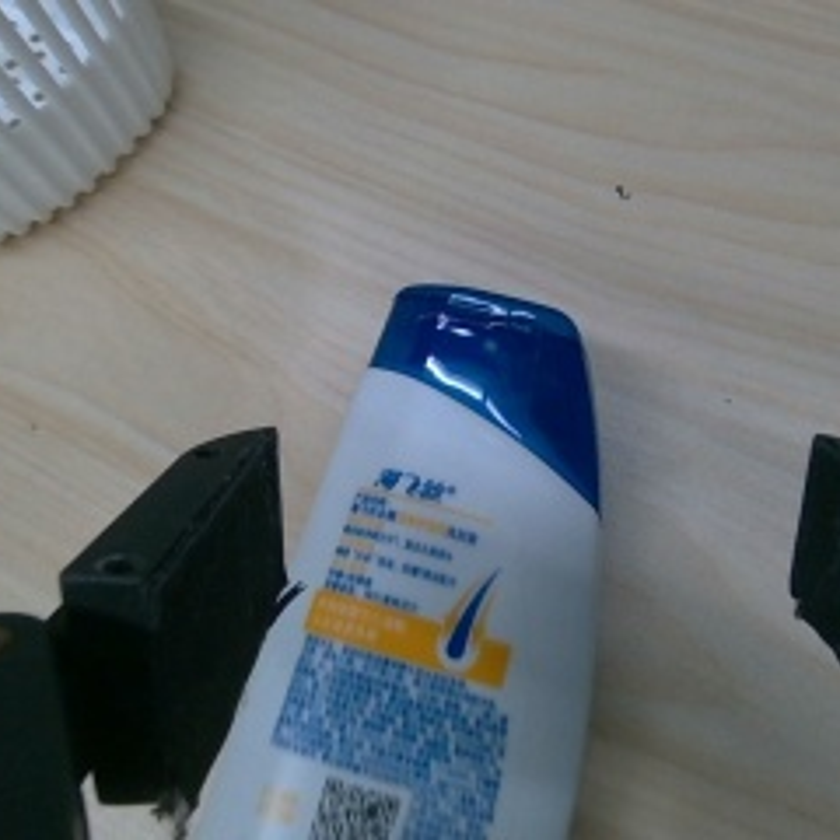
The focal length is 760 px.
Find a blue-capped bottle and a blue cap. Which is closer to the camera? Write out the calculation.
Blue-capped bottle: pixel (407, 736), depth ≈ 12.1 cm
Blue cap: pixel (484, 344), depth ≈ 14.5 cm
Comparison: 12.1 < 14.5
Closer: blue-capped bottle
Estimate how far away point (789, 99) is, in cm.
19.9
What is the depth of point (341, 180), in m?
0.206
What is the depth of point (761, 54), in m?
0.206
